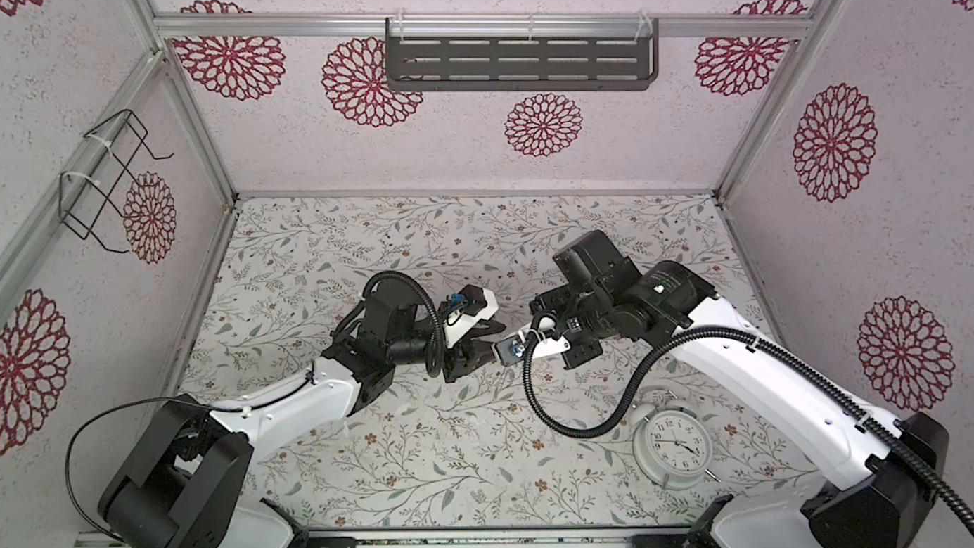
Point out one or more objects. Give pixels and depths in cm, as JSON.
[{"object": "white round alarm clock", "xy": [672, 448], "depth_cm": 82.6}]
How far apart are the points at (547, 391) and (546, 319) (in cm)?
33.2
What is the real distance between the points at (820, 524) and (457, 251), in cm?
77.6
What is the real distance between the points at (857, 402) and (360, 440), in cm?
69.0
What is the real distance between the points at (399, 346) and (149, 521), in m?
0.333
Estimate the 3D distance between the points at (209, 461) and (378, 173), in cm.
88.0
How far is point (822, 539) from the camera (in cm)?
46.9
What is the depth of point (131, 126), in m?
0.852
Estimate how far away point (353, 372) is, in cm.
62.2
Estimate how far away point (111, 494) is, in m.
0.446
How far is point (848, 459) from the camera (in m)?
0.417
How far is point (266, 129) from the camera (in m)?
1.144
